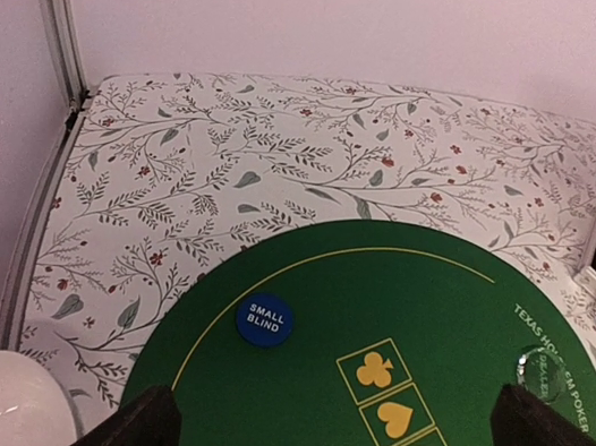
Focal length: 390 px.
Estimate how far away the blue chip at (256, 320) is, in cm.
33.3
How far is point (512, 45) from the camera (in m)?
0.543
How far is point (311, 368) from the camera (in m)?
0.301
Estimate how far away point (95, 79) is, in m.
0.469
